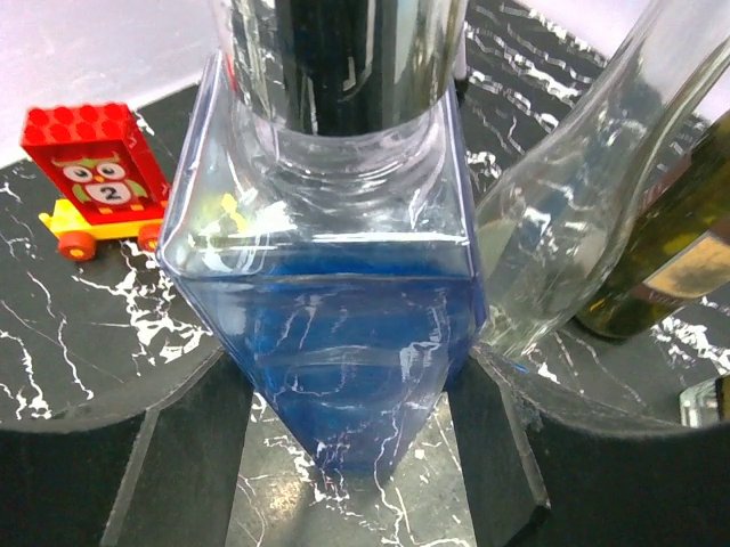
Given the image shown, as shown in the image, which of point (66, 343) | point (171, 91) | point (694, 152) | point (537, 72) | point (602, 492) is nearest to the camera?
point (602, 492)

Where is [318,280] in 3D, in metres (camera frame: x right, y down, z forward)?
(-0.006, 0.001, 0.069)

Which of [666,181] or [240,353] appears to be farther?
[666,181]

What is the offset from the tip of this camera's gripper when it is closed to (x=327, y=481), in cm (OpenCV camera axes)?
(-1.8, 12.4, 16.0)

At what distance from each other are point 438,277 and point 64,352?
37.1 centimetres

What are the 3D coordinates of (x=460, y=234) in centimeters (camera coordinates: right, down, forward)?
(1.5, -0.6, 6.5)

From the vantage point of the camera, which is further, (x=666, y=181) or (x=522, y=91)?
(x=522, y=91)

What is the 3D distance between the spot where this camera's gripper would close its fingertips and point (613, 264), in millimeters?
149

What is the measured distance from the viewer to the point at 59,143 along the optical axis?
288mm

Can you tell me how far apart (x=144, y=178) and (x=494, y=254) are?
26.3 centimetres

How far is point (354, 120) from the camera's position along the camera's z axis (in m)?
0.06

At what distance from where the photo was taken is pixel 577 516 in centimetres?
6.4

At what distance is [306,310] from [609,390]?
1.158ft

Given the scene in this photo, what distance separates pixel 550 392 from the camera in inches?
3.42

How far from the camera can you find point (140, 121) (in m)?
0.47

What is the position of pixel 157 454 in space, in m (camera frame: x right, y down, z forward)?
(-0.033, 0.029, 0.073)

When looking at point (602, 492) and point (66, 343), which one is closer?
point (602, 492)

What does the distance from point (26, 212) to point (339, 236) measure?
0.46 meters

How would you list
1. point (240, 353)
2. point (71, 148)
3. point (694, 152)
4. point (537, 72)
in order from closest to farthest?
1. point (240, 353)
2. point (694, 152)
3. point (71, 148)
4. point (537, 72)

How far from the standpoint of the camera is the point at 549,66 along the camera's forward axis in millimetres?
542

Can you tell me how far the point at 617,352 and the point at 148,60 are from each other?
0.53m

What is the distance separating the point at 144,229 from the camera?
1.229 ft

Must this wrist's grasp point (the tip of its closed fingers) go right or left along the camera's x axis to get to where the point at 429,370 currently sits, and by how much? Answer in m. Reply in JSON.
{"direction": "right", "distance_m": 0.019}

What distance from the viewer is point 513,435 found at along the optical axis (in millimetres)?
83

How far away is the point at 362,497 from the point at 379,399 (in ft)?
0.72

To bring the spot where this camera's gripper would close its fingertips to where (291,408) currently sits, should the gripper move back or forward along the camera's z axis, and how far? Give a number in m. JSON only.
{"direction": "back", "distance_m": 0.026}

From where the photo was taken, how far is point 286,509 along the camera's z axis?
0.30 metres
